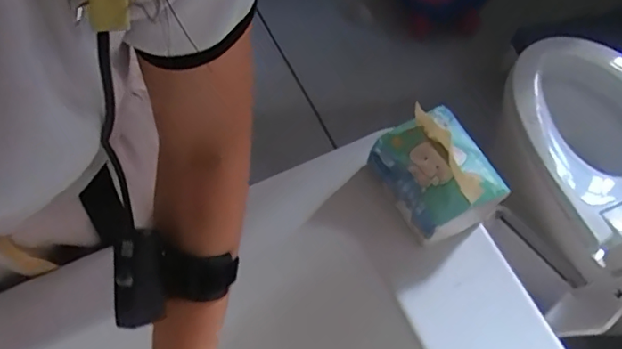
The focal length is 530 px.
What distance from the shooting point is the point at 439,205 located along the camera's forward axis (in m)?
0.518

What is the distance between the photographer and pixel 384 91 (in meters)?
2.006

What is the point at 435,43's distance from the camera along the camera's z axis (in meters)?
1.780

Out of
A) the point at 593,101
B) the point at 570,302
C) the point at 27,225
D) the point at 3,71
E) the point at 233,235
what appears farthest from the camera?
the point at 593,101

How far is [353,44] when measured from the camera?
6.564ft

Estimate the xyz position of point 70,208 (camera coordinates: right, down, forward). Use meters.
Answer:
(-0.217, 0.031, 0.480)

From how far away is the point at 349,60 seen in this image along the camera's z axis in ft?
6.691

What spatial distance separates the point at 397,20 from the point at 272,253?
1.395m

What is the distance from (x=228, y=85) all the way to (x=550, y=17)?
4.627 ft

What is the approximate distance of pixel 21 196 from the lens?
297mm

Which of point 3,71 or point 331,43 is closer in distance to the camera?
point 3,71

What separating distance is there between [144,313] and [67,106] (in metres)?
0.187

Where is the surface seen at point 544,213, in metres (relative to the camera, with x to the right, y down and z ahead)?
(0.478, 0.079, 1.087)

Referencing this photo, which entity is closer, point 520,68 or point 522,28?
point 520,68

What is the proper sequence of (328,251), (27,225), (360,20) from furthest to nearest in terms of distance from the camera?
(360,20) > (328,251) > (27,225)

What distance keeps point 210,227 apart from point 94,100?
157 millimetres

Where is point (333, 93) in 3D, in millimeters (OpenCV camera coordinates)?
(91, -327, 2130)

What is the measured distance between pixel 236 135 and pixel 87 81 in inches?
5.38

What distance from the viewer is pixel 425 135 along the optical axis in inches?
21.09

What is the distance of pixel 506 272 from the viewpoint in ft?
1.853

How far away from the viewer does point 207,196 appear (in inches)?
15.39

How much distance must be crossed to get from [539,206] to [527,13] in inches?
28.02

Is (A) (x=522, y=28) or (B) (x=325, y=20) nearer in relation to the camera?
(A) (x=522, y=28)
